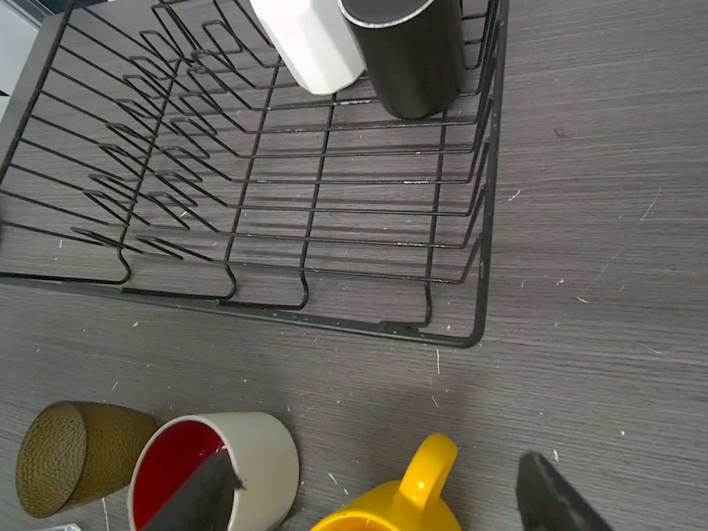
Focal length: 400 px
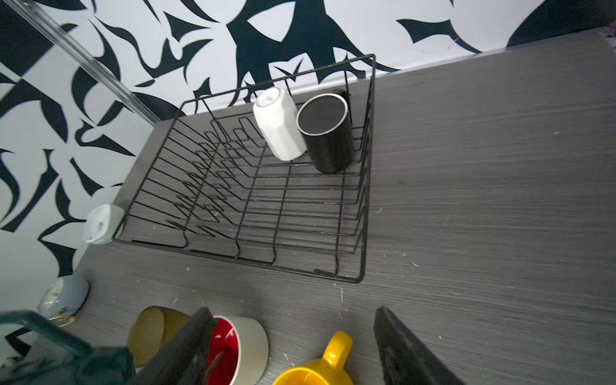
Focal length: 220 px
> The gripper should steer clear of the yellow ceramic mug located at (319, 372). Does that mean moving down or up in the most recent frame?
Up.
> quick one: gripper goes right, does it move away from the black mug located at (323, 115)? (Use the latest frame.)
No.
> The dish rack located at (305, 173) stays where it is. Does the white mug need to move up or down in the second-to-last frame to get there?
Up.
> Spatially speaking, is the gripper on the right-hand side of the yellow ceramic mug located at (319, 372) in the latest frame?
No.
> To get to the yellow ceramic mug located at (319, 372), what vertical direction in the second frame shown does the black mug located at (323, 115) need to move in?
Down.
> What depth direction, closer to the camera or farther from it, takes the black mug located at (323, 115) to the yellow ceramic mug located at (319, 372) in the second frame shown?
Closer.
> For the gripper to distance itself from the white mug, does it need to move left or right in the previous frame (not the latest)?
Right.
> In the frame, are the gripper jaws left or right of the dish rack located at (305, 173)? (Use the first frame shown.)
Right.
